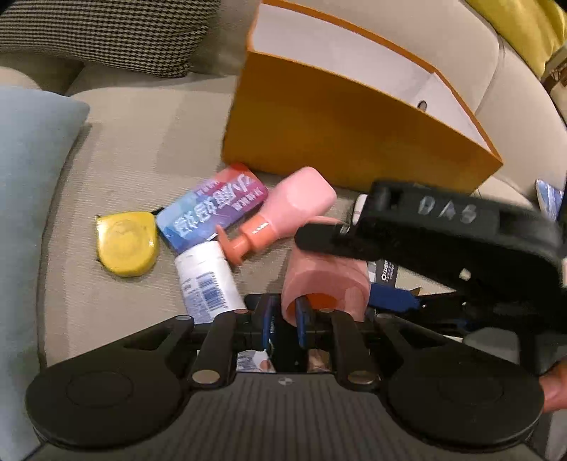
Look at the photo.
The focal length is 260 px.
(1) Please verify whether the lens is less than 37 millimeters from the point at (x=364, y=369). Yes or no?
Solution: no
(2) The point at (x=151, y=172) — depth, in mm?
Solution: 226 millimeters
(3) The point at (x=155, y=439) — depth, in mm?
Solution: 36 millimeters
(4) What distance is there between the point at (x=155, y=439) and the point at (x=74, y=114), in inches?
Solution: 11.2 inches
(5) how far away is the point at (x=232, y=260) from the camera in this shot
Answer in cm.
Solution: 20.3 centimeters
